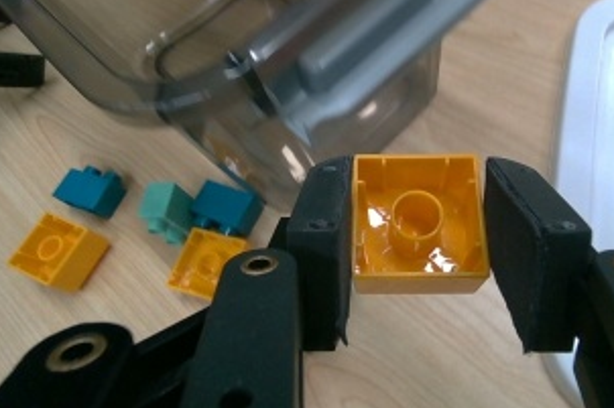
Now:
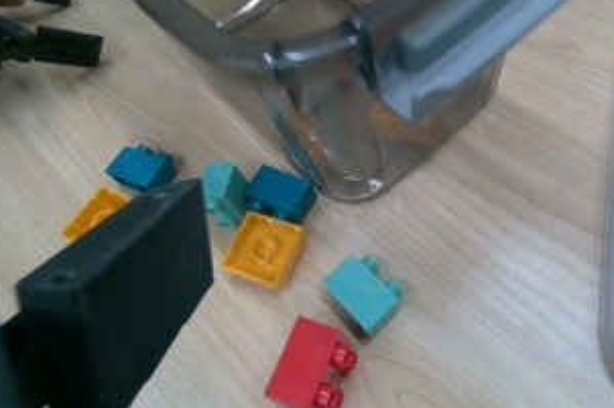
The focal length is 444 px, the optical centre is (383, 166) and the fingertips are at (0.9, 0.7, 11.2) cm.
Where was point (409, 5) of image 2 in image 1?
[302, 30]
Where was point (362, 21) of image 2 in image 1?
[250, 53]
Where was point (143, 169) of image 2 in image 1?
[90, 191]
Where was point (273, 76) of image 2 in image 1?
[163, 119]
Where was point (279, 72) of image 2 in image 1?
[166, 115]
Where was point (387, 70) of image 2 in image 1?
[290, 94]
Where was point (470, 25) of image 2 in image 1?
[374, 41]
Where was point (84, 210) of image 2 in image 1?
[29, 237]
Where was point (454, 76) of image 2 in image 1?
[349, 97]
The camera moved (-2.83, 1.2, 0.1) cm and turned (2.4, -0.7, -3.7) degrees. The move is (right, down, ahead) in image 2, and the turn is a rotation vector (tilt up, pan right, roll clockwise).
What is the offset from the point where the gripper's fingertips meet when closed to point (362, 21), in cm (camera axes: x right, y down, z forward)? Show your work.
Same point in image 1: (250, 53)
Lens distortion: small
Corrected for the turn = (250, 53) rotated by (-2.4, 0.7, 3.7) degrees = (264, 65)
Disparity in x = 264 - 362 = -98 px
Pixels from centre = 264 - 383 = -119 px
Depth = (focal length × move right - pixels from centre × move ahead) / disparity = (444 × (-2.83) - (-119) × 0.1) / (-98) = (-1256.52 - (-11.9)) / (-98) = -1244.62 / (-98) = 12.7 cm
Right of the camera = (x - centre x) × depth / focal length = (362 - 383) × 12.7 / 444 = -0.6 cm
Down from the camera = (y - centre y) × depth / focal length = (21 - 166) × 12.7 / 444 = -4.1 cm
From the fingertips = (right, down, depth) - fingertips = (-0.6, -4.1, 12.7) - (0.9, 0.7, 11.2) = (-1.5, -4.8, 1.5) cm
Between the fingers? no
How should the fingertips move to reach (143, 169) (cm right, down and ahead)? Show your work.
Same point in image 1: (90, 191)
Lens distortion: small
Corrected for the turn = (90, 191) rotated by (-2.4, 0.7, 3.7) degrees = (95, 191)
Disparity in x = 95 - 143 = -48 px
Pixels from centre = 95 - 383 = -288 px
Depth = (focal length × move right - pixels from centre × move ahead) / disparity = (444 × (-2.83) - (-288) × 0.1) / (-48) = (-1256.52 - (-28.8)) / (-48) = -1227.72 / (-48) = 25.6 cm
Right of the camera = (x - centre x) × depth / focal length = (143 - 383) × 25.6 / 444 = -13.8 cm
Down from the camera = (y - centre y) × depth / focal length = (169 - 166) × 25.6 / 444 = 0.2 cm
From the fingertips = (right, down, depth) - fingertips = (-13.8, 0.2, 25.6) - (0.9, 0.7, 11.2) = (-14.7, -0.5, 14.4) cm
Between the fingers? no
